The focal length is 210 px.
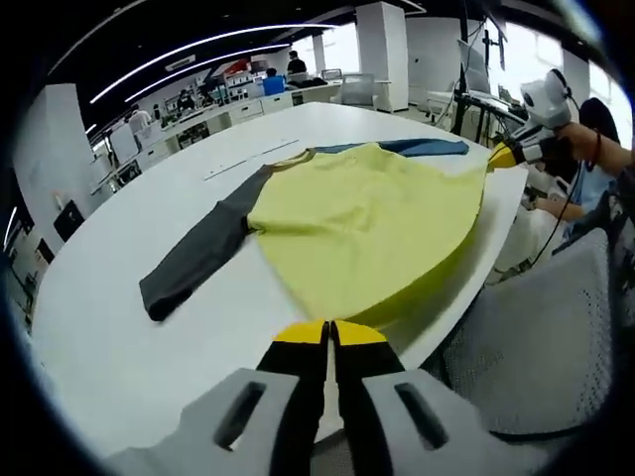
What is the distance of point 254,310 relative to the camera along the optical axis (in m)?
0.209

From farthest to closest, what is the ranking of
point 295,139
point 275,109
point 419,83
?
point 419,83, point 275,109, point 295,139

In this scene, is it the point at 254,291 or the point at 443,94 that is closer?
the point at 254,291

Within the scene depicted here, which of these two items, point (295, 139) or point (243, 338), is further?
point (295, 139)

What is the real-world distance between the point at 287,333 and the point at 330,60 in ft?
20.647

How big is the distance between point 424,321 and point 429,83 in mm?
5426

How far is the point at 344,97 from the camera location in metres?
2.485

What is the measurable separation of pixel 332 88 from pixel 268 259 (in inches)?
125.42

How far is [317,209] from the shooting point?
312 millimetres

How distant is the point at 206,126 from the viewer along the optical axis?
11.421ft

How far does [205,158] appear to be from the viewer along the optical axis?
0.606 m

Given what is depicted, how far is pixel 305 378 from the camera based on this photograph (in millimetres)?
64

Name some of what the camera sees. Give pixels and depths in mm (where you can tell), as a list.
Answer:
- long-sleeved garment [367, 218]: 287 mm
- grey sleeve [193, 263]: 261 mm
- blue sleeve [422, 149]: 458 mm
- white table [108, 347]

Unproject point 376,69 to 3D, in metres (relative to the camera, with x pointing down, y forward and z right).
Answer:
(-3.450, 3.300, 1.042)

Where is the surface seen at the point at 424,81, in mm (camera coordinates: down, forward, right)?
(-3610, 3574, 2300)

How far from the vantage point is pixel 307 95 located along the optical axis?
9.204 feet

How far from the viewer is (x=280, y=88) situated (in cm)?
213.1

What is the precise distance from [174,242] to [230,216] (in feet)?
0.408
